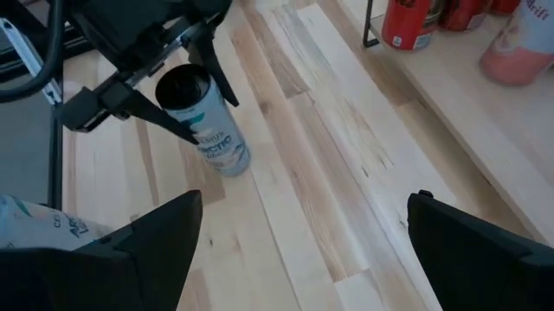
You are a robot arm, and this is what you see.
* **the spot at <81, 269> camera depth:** 5cm.
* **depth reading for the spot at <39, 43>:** 51cm.
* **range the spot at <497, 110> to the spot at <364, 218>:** 20cm.
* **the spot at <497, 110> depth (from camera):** 32cm.
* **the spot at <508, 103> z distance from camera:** 33cm.
